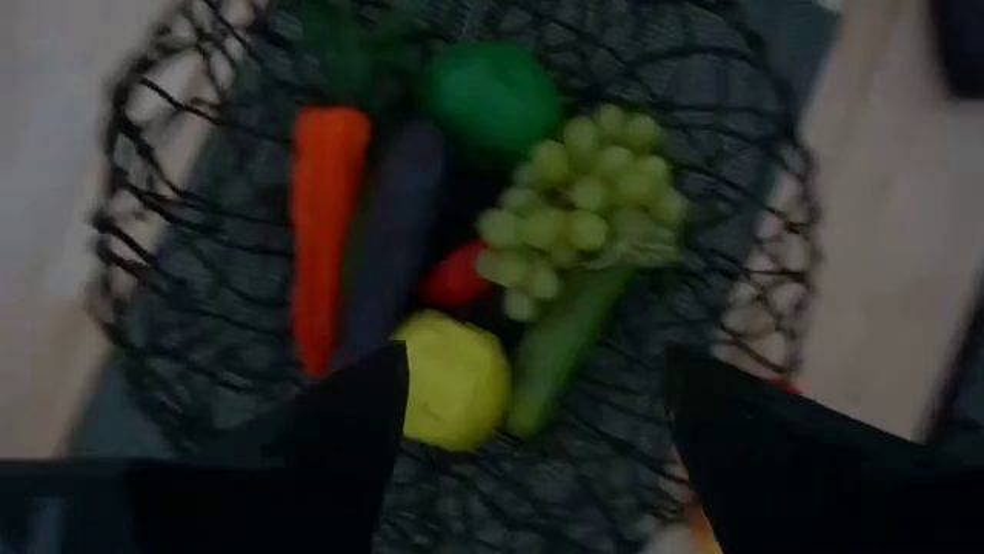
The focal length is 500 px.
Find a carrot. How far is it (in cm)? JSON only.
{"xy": [326, 216], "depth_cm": 25.1}
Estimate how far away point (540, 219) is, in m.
0.228
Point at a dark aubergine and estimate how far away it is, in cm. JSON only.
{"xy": [392, 231], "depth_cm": 24.5}
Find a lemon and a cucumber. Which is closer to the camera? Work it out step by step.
Lemon: at (454, 377), depth ≈ 23.9 cm
Cucumber: at (558, 342), depth ≈ 27.6 cm
Comparison: 23.9 < 27.6
Answer: lemon
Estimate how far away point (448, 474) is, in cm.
31.2
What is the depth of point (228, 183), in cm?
29.1
